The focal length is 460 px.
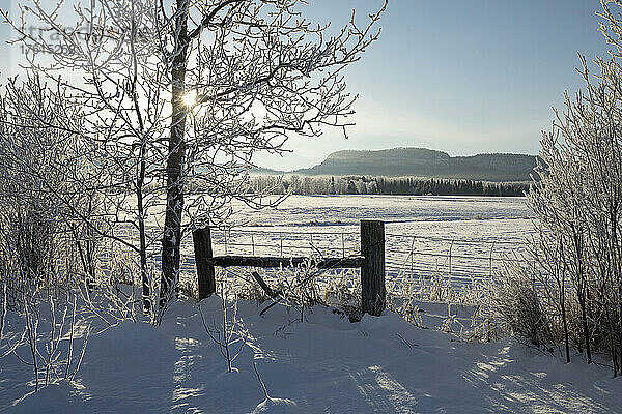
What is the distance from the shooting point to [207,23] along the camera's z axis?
528cm

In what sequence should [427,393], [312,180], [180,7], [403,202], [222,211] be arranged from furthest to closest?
[312,180] → [403,202] → [222,211] → [180,7] → [427,393]

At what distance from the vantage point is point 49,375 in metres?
3.12

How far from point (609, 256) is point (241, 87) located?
12.2 ft

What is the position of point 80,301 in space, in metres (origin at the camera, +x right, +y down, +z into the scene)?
(-2.98, 1.22, 5.88)

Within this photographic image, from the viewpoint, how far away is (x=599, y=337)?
13.0 feet

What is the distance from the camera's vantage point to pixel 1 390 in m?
3.05

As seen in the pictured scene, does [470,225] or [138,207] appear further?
[470,225]

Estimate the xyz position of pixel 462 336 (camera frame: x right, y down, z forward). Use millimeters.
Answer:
(1573, 1347, 4719)

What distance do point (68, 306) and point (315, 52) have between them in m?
4.09

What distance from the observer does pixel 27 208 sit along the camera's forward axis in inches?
241

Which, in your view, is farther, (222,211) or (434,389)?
(222,211)

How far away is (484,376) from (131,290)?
4.80m

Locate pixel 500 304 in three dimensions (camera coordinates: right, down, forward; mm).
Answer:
(1888, 977, 4547)

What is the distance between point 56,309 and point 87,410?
9.31ft

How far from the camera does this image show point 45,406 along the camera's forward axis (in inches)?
110

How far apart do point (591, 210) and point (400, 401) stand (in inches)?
89.3

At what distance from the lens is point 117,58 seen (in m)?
4.16

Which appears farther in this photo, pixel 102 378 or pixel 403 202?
pixel 403 202

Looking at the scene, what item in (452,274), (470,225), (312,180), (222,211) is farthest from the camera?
(312,180)

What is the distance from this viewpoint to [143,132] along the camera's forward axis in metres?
4.34

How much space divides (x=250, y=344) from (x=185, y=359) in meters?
0.68

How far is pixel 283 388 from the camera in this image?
10.7 ft
